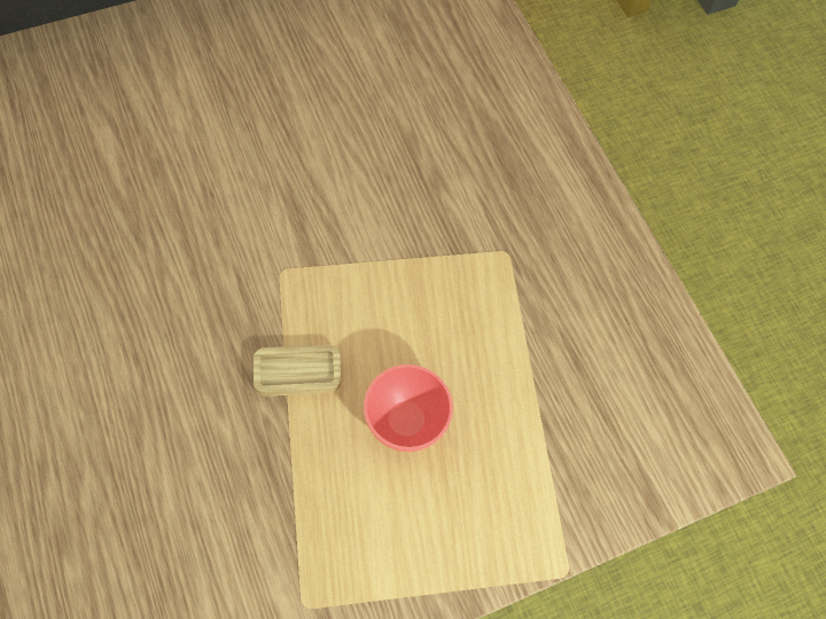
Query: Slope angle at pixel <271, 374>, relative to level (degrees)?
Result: 0
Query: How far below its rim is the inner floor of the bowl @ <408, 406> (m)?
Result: 0.051
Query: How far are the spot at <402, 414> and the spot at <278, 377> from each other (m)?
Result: 0.170
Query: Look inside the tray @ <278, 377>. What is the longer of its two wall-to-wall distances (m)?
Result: 0.096
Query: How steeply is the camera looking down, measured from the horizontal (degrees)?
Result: 65
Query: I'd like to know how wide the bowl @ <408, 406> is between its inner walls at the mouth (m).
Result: 0.104
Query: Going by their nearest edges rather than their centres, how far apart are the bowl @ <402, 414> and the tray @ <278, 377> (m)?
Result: 0.049
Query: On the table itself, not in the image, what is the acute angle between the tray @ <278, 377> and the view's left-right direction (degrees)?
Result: 4
